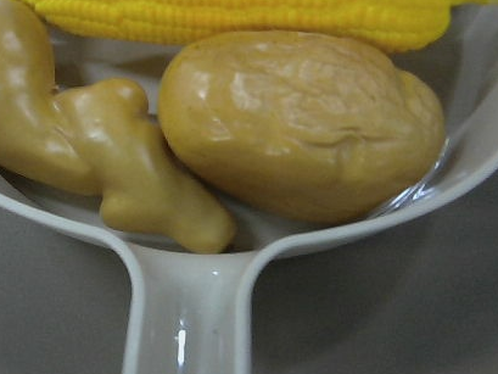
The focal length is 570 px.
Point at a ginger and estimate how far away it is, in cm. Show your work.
Position in the image: (88, 139)
Endpoints: (54, 186), (129, 80)
Apparent span = √((129 - 54)² + (186 - 80)²) = 130 px
Real span ≈ 4.6 cm
Depth = focal length × real span / apparent span = 570 × 4.6 / 130 = 20.2 cm
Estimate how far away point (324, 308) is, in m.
0.206
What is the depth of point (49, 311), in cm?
21.2
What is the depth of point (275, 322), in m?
0.206
